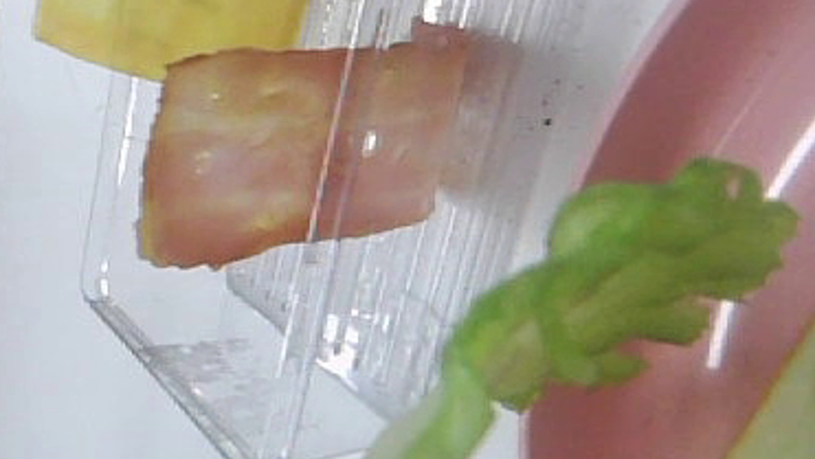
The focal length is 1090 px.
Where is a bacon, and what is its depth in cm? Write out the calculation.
Pixel: (238, 148)
Endpoints: (292, 52), (314, 235)
Size in pixels = √((314 − 292)² + (235 − 52)²) = 184 px
Physical size ≈ 4.1 cm
Depth = focal length × physical size ÷ size in pixels = 1090 × 4.1 ÷ 184 = 24.3 cm
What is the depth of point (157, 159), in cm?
20.7
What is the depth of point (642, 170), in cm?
19.6
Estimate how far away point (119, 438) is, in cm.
46.8
